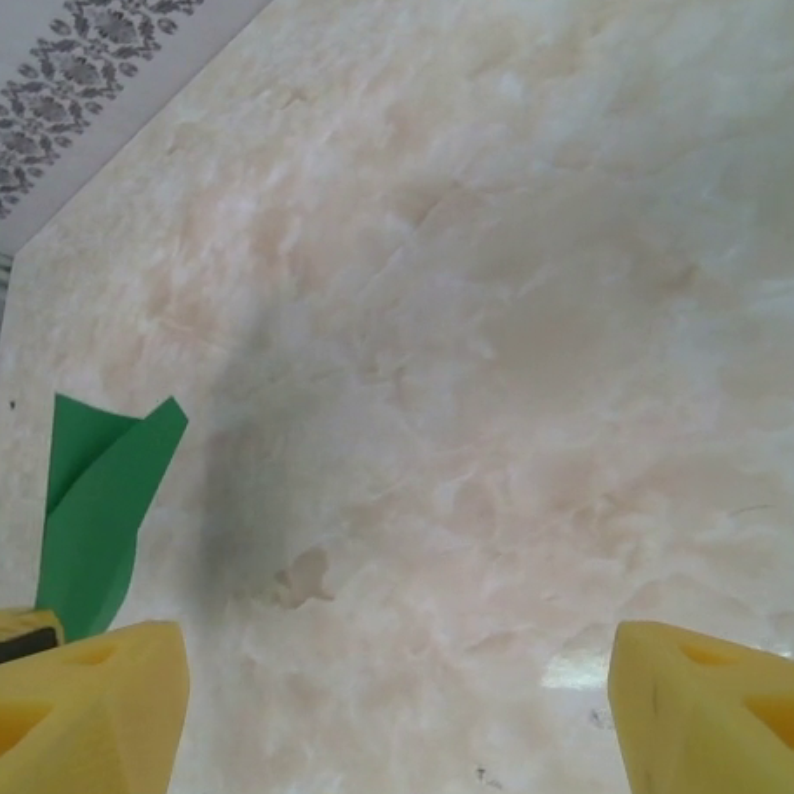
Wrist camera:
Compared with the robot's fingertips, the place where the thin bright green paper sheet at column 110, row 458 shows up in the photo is higher.
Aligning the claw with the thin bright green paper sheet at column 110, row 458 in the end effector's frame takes 12.4 cm to the left and 8.1 cm down.
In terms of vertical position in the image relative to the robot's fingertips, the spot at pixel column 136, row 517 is further up.
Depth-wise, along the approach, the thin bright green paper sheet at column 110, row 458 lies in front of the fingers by 18.7 cm.
